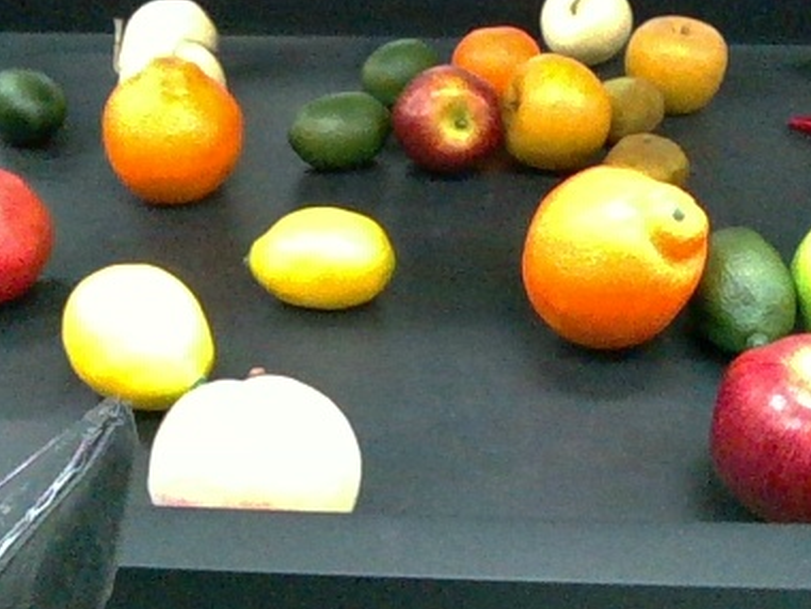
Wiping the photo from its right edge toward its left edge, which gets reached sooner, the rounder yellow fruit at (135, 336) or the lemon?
the lemon
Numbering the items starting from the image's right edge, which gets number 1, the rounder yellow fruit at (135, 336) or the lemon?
the lemon
